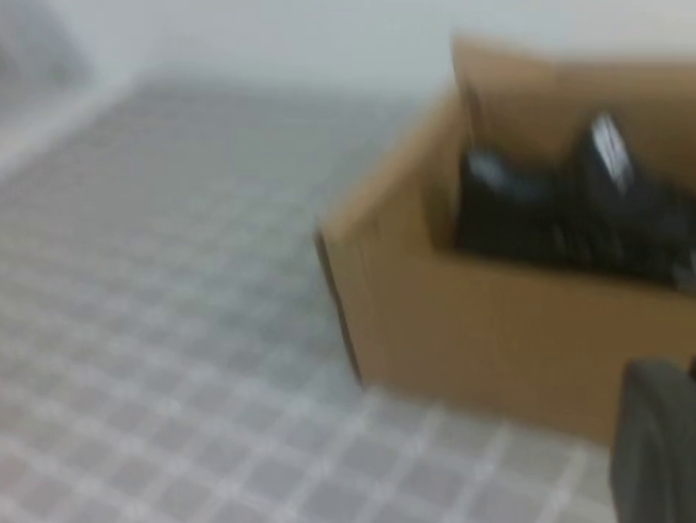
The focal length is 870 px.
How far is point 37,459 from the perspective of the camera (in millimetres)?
635

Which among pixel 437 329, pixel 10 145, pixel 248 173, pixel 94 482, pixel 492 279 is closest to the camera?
pixel 492 279

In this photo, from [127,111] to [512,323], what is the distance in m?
0.820

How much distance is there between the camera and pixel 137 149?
1068 mm

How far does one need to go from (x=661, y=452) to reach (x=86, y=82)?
1.335 metres

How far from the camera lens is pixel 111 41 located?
4.094 ft

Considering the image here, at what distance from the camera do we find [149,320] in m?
0.752

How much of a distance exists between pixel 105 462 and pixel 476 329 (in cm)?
28.1

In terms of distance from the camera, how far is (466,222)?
0.668 m

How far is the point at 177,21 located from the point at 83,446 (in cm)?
68.0

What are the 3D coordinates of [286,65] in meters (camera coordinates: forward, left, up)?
(1.073, 0.075, 0.240)

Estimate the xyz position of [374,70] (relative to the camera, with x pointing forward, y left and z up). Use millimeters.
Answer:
(998, -30, 217)

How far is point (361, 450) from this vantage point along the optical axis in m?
0.570

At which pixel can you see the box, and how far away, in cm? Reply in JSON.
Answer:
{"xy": [470, 319], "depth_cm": 52.0}

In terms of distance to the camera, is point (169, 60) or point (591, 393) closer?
point (591, 393)

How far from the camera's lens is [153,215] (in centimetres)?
91.4

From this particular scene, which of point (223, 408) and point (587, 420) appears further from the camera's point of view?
point (223, 408)

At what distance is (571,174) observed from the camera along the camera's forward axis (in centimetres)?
59.8
